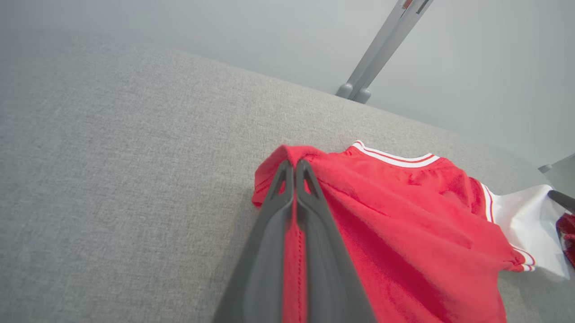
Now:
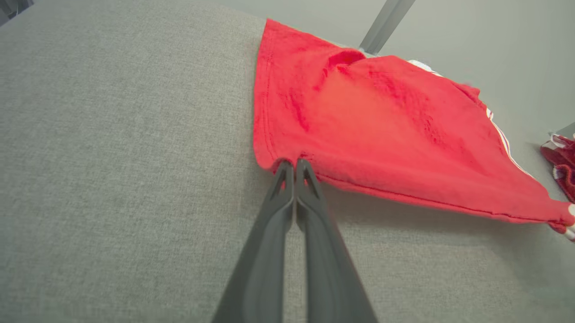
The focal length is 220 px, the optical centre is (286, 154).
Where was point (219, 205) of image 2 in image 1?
out of view
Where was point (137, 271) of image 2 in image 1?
out of view
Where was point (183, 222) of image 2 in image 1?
out of view
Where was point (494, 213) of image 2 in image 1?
out of view
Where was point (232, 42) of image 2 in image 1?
[182, 111]
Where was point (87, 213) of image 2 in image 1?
out of view
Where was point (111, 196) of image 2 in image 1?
out of view
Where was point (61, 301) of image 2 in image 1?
out of view
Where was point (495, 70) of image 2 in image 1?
[489, 106]
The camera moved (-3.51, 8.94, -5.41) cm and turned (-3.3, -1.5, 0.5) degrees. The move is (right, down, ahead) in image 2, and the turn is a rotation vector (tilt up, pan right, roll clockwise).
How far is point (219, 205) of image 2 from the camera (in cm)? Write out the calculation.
Same point in image 1: out of view, so can't triangulate
Depth by eye ≈ 17.4 cm
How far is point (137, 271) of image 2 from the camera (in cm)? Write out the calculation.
Same point in image 1: out of view, so can't triangulate
Depth by eye ≈ 14.0 cm
